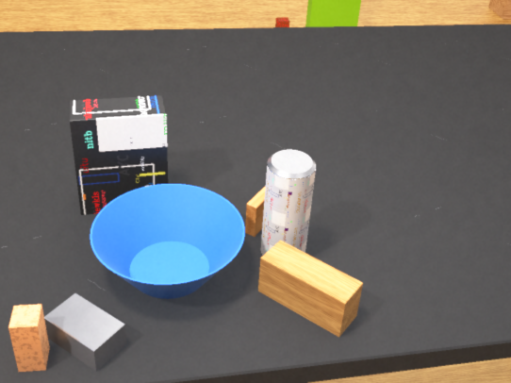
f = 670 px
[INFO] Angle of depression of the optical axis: 37 degrees
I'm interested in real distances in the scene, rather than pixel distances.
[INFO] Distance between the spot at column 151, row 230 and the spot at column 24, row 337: 21cm
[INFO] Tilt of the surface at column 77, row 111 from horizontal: 0 degrees
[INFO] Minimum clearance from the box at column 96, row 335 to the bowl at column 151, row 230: 4cm
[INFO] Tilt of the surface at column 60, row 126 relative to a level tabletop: 0 degrees
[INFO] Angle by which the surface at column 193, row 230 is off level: 57 degrees
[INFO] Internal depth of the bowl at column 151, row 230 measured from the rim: 6cm
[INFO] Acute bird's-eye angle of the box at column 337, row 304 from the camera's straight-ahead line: 56 degrees
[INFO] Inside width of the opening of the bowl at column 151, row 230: 16cm
